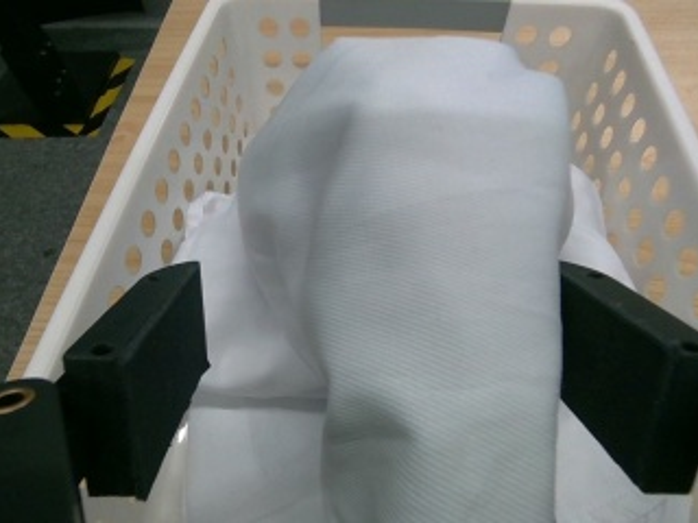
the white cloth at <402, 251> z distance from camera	0.08 m
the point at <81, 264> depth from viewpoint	0.12 m
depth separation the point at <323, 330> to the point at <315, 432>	0.07 m
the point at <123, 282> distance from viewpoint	0.13 m
